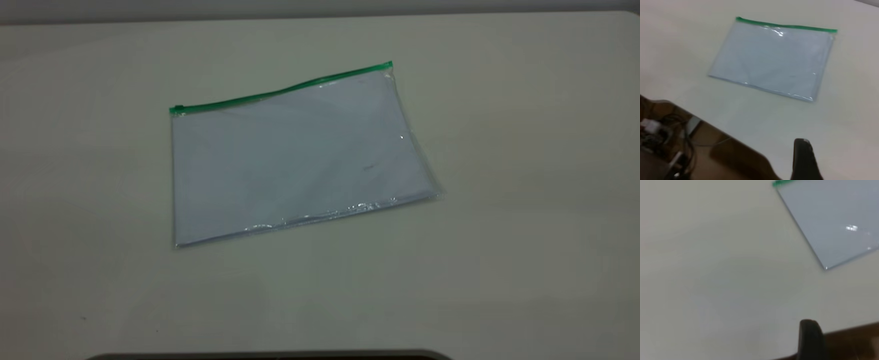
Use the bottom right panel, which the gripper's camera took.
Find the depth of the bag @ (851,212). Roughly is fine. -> Approximately 0.59m.
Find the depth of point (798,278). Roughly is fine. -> Approximately 0.54m.
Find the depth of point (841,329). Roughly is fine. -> Approximately 0.50m.
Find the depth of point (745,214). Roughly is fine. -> Approximately 0.60m.
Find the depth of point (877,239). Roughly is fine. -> Approximately 0.56m.
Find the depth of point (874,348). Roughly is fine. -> Approximately 1.29m.
